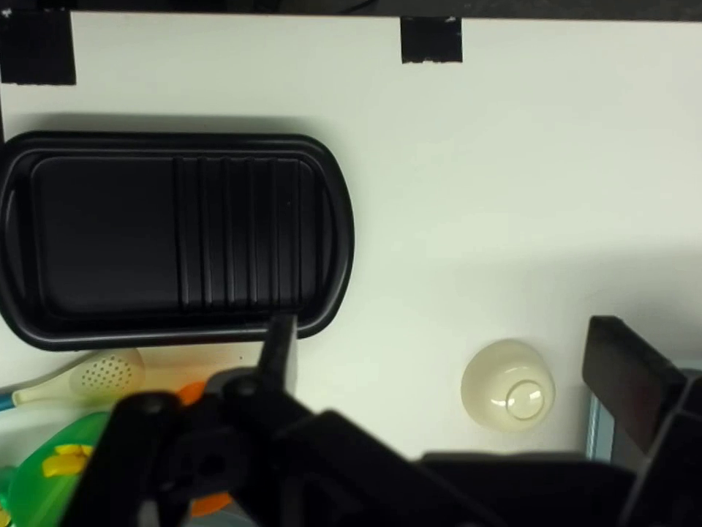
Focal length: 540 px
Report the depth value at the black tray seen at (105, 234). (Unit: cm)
It's about 39.1 cm away.
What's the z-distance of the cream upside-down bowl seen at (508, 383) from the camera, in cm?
Somewhere near 44.8 cm.
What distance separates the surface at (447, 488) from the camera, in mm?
Depth: 78 mm.
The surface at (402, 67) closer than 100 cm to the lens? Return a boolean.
true
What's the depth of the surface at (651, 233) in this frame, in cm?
About 48.3 cm from the camera.
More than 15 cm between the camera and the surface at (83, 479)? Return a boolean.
false
